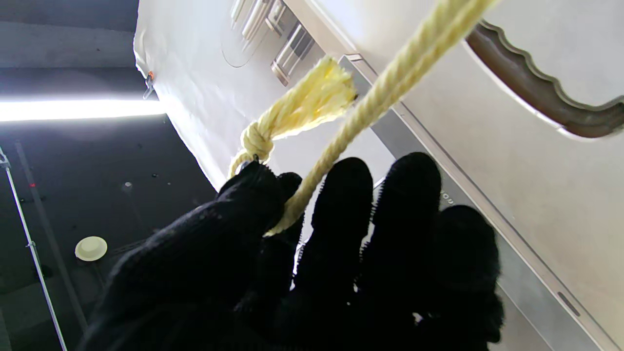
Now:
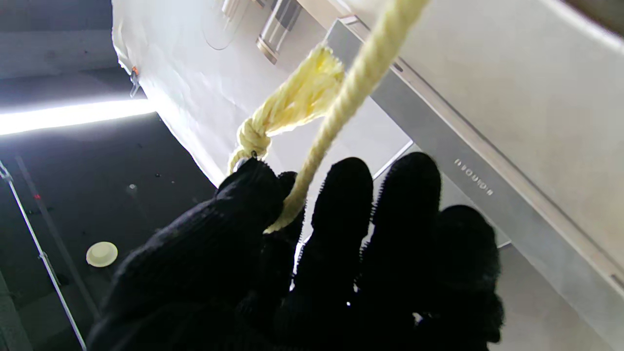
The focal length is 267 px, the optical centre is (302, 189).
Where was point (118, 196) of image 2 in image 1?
[112, 192]
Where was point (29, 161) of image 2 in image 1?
[28, 149]
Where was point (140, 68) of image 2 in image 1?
[156, 74]
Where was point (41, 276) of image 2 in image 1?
[26, 265]
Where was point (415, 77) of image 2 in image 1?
[406, 112]
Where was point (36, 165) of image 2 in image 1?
[35, 154]
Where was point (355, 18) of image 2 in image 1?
[359, 57]
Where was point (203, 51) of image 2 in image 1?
[220, 66]
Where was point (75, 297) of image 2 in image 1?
[59, 289]
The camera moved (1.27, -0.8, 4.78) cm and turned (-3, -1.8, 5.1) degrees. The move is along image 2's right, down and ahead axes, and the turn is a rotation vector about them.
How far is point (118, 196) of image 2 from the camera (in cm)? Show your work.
Match in image 1: (112, 192)
Lens distortion: small
Corrected for the turn = (112, 192) rotated by (3, 1.8, -5.1) degrees = (125, 194)
Shift in x = 125 - 118 = 7 px, too small to triangulate
Depth ~ 152.4 cm
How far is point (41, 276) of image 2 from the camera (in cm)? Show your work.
Match in image 1: (26, 265)
Lens distortion: too large to triangulate
Depth ~ 119.0 cm
